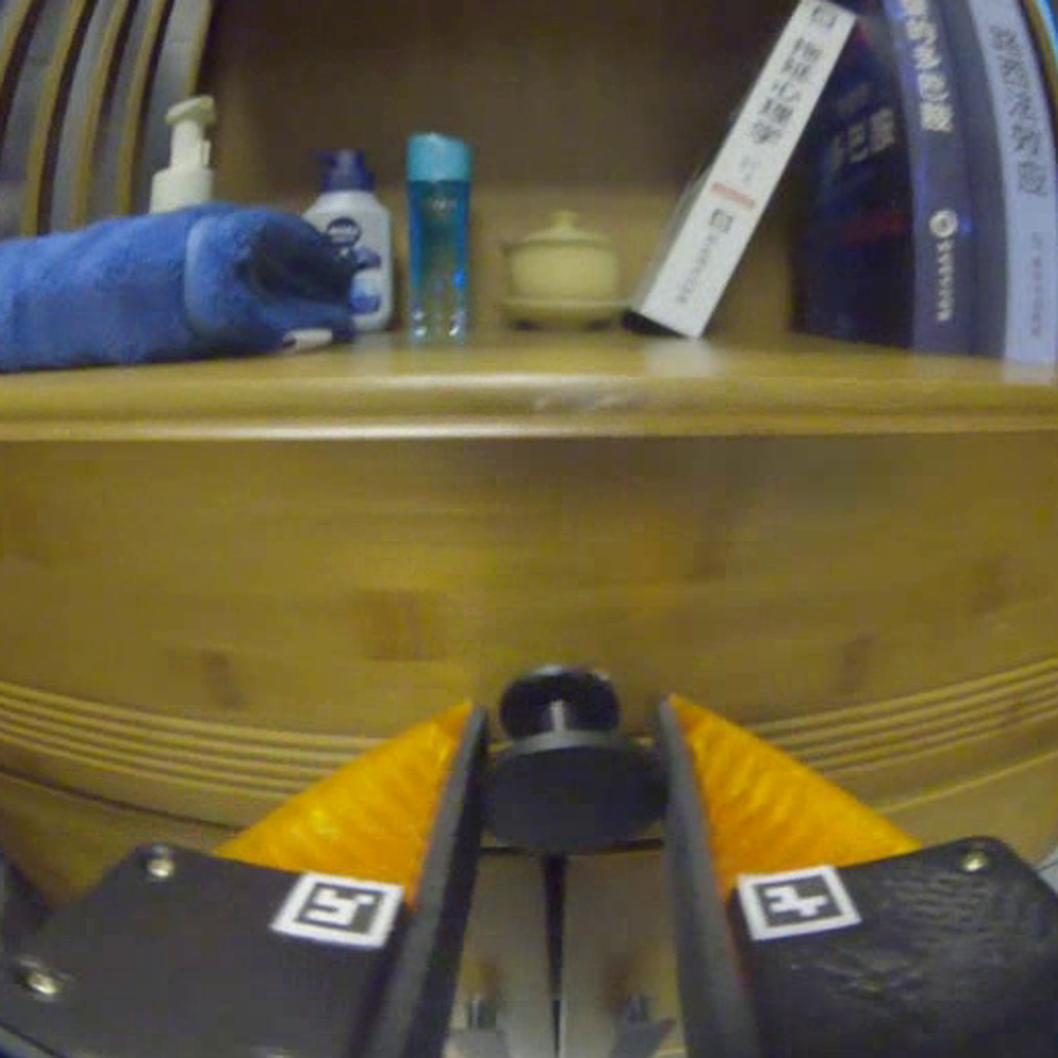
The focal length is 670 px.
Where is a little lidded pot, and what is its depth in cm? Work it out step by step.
Pixel: (564, 267)
Endpoints: (506, 273), (621, 269)
Size in pixels = √((621 − 506)² + (273 − 269)²) = 115 px
True size ≈ 7.0 cm
Depth = focal length × true size / size in pixels = 670 × 7.0 / 115 = 40.8 cm
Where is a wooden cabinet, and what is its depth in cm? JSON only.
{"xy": [519, 568], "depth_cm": 14.8}
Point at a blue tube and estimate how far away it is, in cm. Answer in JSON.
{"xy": [435, 232], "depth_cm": 38.6}
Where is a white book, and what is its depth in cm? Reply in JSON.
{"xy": [743, 167], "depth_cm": 31.3}
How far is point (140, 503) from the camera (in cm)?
13.4
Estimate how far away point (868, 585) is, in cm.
16.0
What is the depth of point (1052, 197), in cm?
25.2
